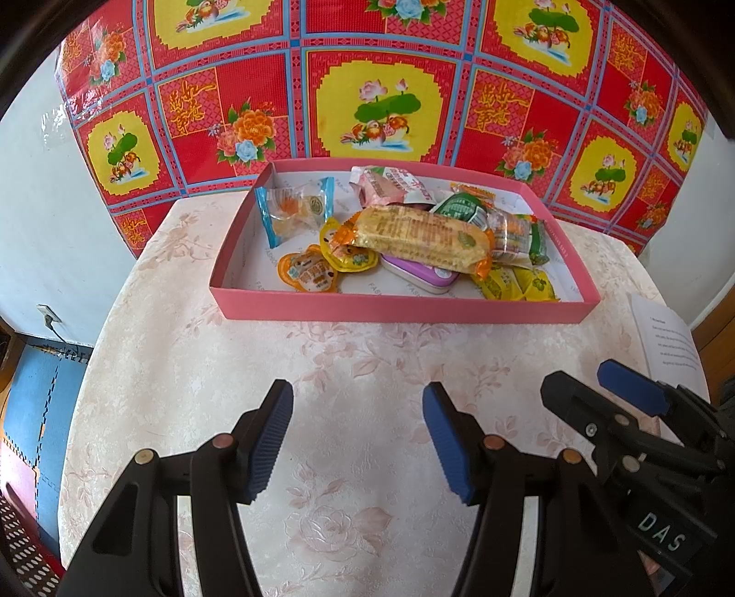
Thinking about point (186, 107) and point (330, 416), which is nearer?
point (330, 416)

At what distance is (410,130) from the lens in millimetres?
222

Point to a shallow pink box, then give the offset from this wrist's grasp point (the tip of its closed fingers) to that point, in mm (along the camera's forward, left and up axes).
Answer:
[404, 308], offset (30, -28, 38)

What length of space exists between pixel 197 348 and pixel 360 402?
0.355ft

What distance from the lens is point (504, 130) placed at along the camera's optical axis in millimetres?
208

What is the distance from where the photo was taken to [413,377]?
157 mm

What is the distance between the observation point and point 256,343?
0.165 meters

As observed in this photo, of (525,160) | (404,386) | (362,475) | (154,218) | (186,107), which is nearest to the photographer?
(362,475)

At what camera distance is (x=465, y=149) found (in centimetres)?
23.3

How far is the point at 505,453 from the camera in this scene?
68 mm

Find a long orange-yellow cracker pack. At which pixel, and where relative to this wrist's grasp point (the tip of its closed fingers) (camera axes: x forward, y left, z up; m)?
(423, 237), offset (0.035, -0.042, 0.082)

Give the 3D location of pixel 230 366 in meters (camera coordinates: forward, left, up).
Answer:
(0.155, 0.075, -0.032)

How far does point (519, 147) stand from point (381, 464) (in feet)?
1.017

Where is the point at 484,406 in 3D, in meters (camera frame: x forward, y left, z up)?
(0.147, -0.076, -0.055)

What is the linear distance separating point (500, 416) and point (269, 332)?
0.491ft

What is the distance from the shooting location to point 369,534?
106mm

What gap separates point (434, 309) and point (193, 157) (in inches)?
11.01

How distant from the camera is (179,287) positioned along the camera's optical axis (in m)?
0.186

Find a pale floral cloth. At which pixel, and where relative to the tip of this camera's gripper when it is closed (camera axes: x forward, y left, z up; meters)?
(322, 368), offset (0.028, 0.019, 0.003)

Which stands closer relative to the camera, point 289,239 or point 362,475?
point 362,475

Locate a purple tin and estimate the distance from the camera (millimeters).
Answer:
[423, 276], 183 millimeters
